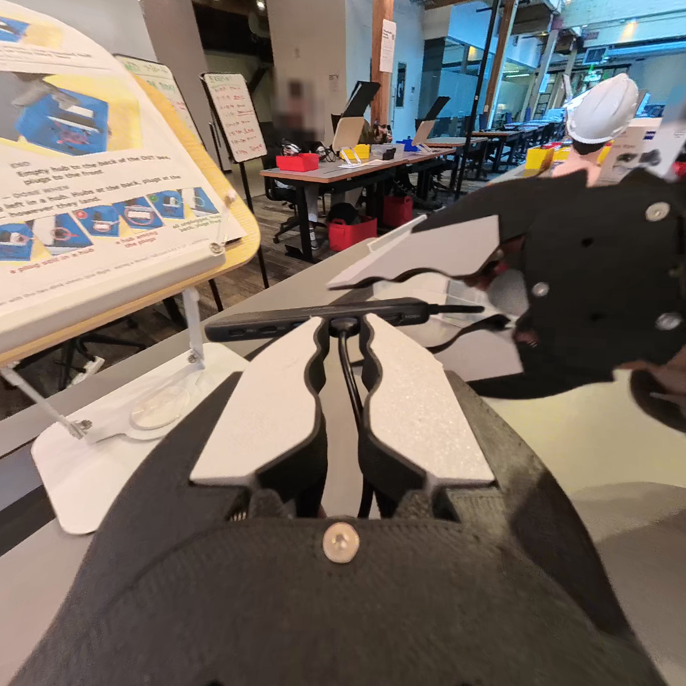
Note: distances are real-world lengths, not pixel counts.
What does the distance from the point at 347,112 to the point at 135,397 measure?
2.534 metres

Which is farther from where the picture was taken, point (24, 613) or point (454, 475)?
point (24, 613)

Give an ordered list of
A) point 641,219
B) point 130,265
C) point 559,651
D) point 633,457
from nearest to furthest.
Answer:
point 559,651 → point 641,219 → point 130,265 → point 633,457

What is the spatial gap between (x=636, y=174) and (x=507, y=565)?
0.141 meters

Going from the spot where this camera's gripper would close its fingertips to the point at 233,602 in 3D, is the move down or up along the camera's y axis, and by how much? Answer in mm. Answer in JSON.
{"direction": "down", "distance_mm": 49}

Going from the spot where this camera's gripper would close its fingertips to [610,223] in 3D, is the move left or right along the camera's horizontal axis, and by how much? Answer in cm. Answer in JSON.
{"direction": "right", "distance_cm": 10.2}

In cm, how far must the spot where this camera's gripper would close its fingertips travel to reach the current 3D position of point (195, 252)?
18.6

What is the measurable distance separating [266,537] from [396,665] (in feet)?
0.082

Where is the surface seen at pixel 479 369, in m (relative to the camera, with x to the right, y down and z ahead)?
(0.069, 0.014, 0.146)

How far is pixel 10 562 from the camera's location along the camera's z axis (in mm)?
229

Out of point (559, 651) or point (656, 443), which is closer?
point (559, 651)

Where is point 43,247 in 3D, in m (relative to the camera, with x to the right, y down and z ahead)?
(-0.218, -0.069, 0.209)

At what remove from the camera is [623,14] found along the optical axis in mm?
4705

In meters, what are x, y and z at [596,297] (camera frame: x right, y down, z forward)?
(0.102, -0.018, 0.116)

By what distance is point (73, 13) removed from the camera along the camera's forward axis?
2.759m

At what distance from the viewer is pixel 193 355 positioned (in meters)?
0.381

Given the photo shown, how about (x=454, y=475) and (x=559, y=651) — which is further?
(x=454, y=475)

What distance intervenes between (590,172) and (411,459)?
1826mm

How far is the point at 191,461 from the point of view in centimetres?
6.6

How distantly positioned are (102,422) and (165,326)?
6.064 feet

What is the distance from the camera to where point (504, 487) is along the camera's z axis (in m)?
0.061

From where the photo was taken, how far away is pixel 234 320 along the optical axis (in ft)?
0.494

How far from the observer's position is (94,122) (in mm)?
255

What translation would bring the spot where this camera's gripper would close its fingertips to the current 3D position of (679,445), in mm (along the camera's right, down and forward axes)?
(337, 113, 146)

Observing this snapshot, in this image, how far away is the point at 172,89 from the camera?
1.114 meters

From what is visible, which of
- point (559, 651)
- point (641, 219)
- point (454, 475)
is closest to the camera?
point (559, 651)

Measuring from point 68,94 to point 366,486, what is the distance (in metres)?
0.395
